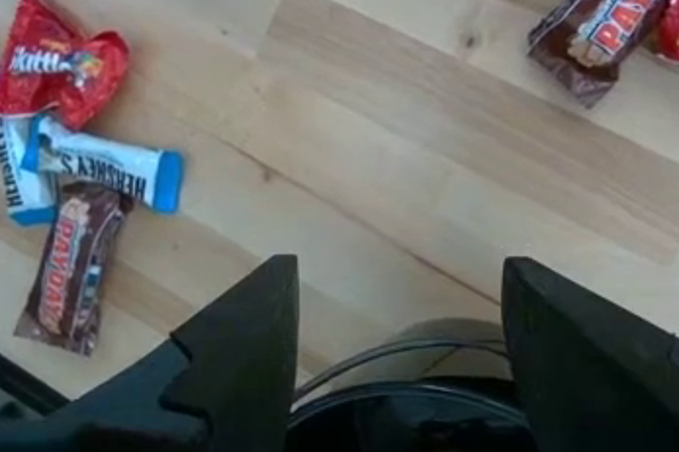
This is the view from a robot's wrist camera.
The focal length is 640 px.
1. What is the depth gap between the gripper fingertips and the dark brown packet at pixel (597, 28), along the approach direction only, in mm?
Still 170 mm.
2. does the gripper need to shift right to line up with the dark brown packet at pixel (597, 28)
Yep.
